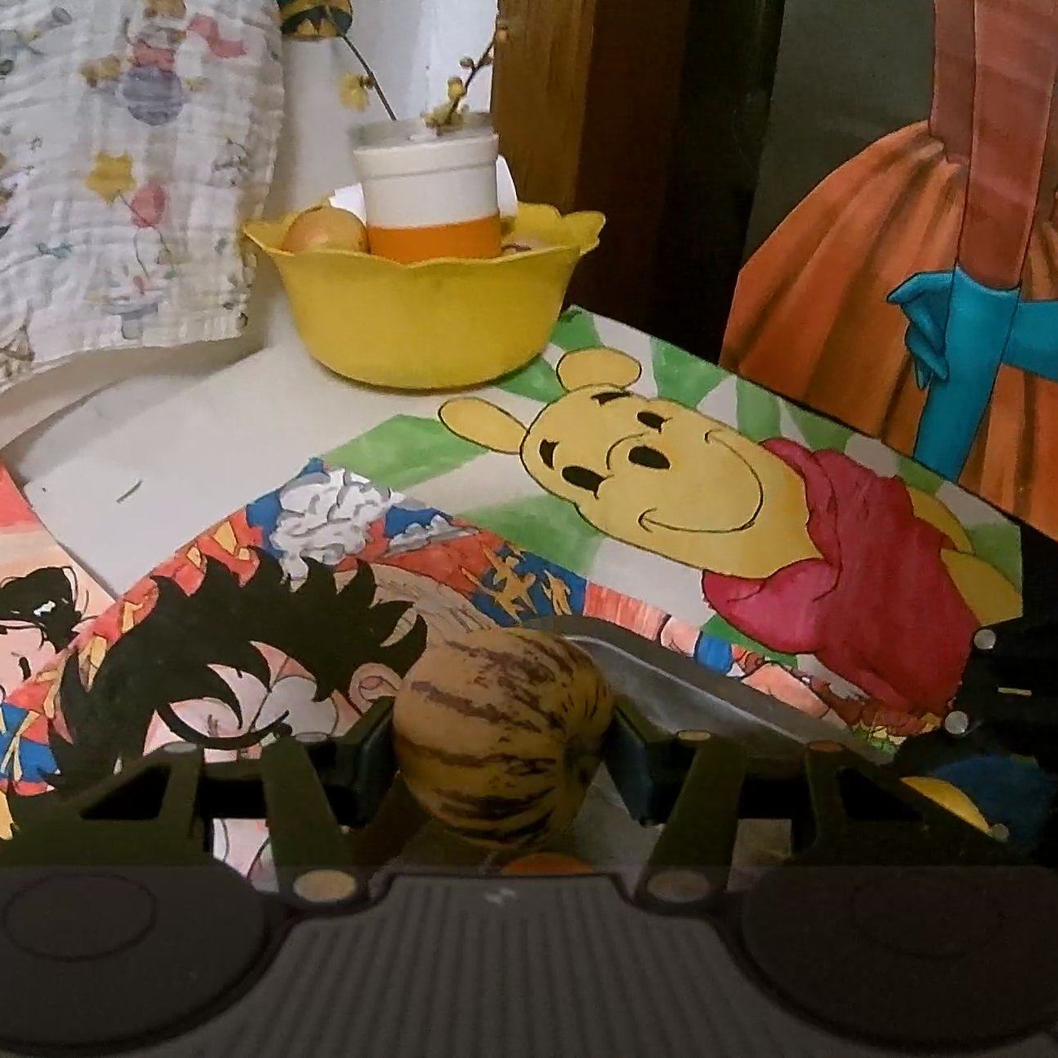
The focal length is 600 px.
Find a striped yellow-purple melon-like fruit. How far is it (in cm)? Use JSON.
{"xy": [501, 725], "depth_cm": 12.1}
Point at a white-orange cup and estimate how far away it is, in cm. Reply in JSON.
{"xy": [428, 196], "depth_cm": 27.9}
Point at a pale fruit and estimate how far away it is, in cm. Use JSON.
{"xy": [326, 233], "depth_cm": 30.1}
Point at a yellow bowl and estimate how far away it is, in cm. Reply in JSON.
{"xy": [428, 326], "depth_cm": 30.0}
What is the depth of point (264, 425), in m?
0.324
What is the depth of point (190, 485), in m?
0.282
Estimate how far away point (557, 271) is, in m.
0.306
